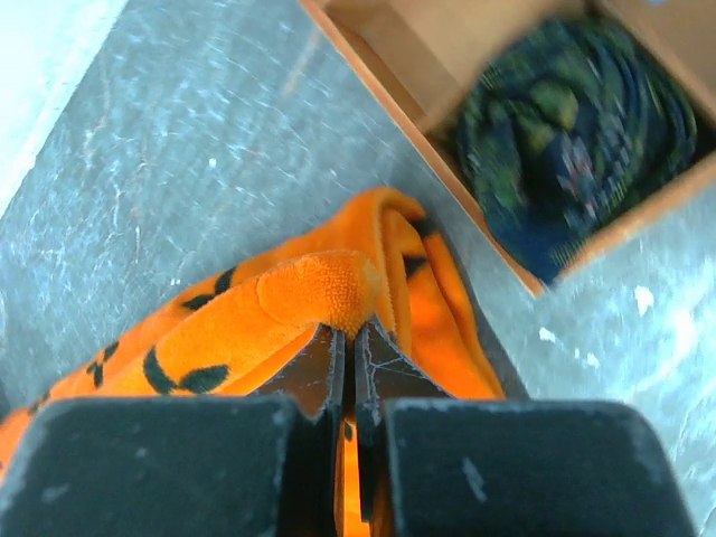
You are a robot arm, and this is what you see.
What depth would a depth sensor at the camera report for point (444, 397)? 0.078 m
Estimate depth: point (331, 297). 0.128 m
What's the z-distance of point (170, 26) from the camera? 0.332 m
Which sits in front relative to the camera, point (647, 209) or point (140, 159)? point (647, 209)
